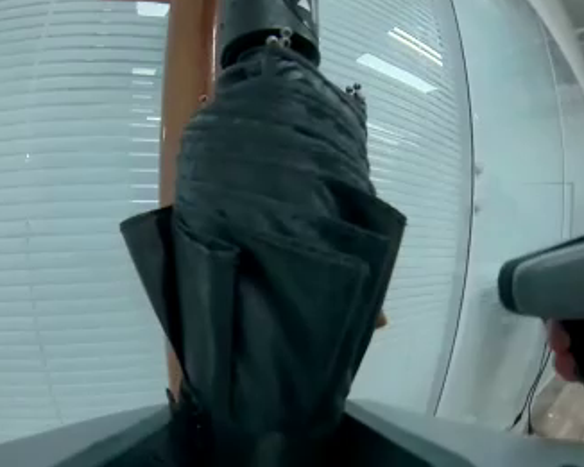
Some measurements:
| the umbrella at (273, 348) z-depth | 2.7 inches |
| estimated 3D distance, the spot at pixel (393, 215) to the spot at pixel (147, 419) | 3.9 inches |
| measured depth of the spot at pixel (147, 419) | 2.6 inches |
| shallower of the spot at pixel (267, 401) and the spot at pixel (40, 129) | the spot at pixel (267, 401) |
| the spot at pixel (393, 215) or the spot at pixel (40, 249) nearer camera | the spot at pixel (393, 215) |
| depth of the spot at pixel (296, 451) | 2.8 inches |
